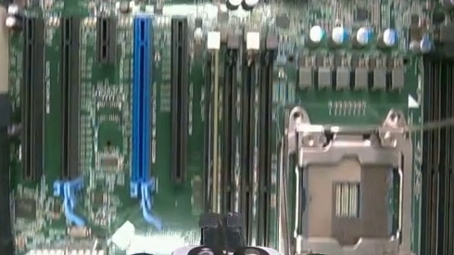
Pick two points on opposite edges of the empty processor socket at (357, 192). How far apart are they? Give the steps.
True size ~ 6.8 cm
Edge pixels: (295, 192), (411, 192)
Size in the image = 411 - 295 = 116 px
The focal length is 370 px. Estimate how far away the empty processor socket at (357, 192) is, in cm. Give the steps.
Depth = focal length * true size / size in the image = 370 * 6.8 / 116 = 21.7 cm
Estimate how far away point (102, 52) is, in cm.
19.9
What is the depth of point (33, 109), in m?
0.204
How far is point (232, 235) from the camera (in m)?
0.130
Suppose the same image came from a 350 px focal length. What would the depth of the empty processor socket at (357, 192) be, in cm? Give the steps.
Depth = focal length * true size / size in the image = 350 * 6.8 / 116 = 20.5 cm
